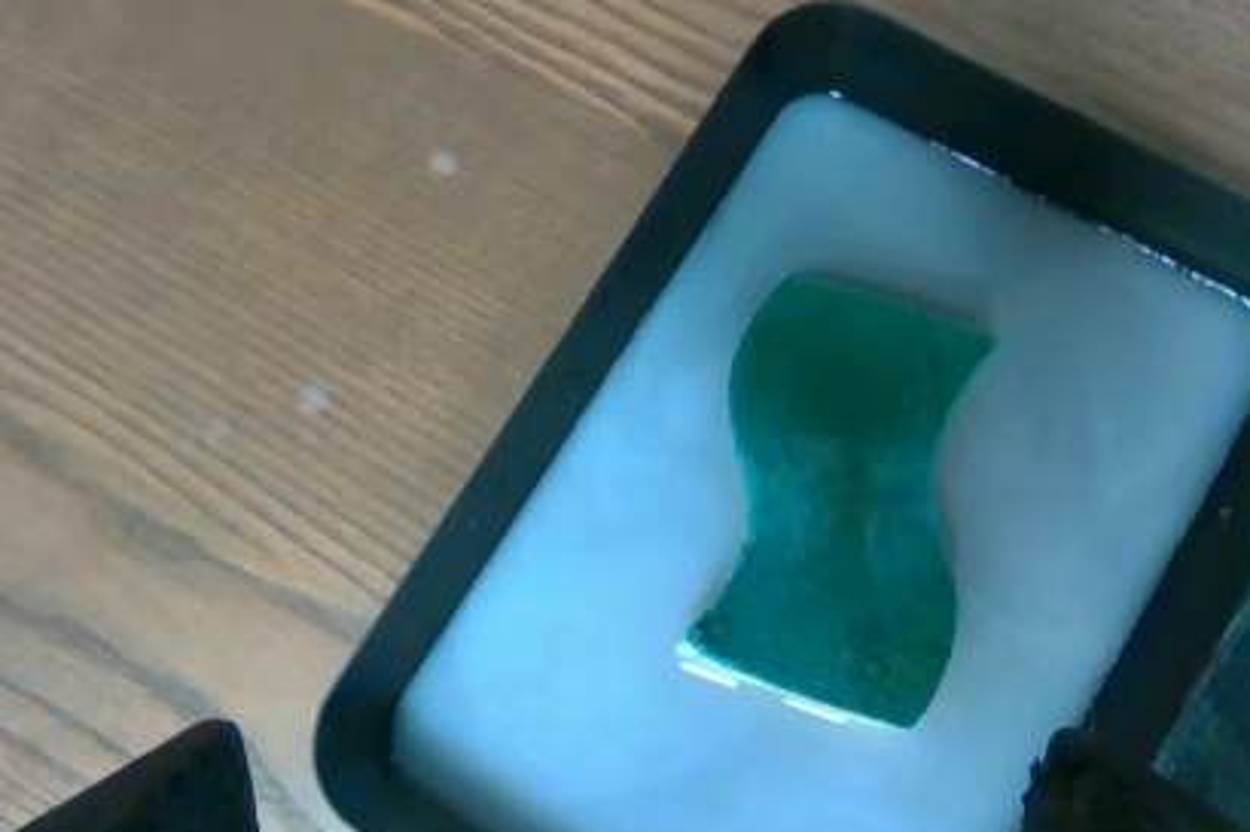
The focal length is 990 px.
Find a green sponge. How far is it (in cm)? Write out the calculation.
Pixel: (827, 623)
Endpoints: (810, 699), (878, 293)
Span in pixels = √((878 − 810)² + (699 − 293)²) = 412 px
True span ≈ 11.2 cm
Depth = focal length × true span ÷ span in pixels = 990 × 11.2 ÷ 412 = 26.9 cm
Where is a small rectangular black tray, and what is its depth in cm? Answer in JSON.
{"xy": [833, 47], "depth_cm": 29.8}
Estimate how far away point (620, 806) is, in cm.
28.4
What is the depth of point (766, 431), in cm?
27.7
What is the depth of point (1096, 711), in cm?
27.6
